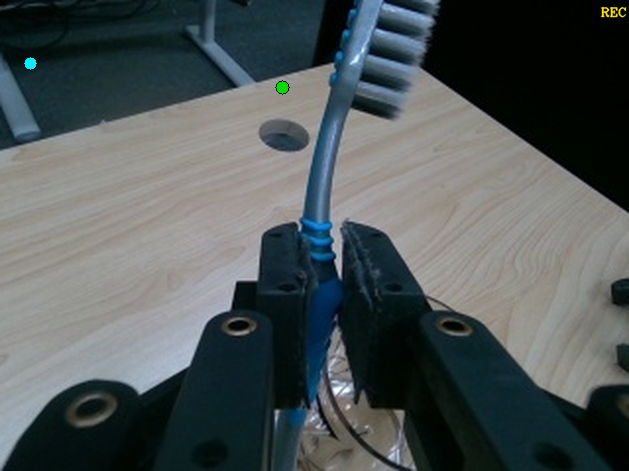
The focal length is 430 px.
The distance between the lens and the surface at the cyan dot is 137.6 cm.
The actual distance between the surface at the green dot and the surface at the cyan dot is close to 137.8 cm.
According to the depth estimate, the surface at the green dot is 46.1 cm from the camera.
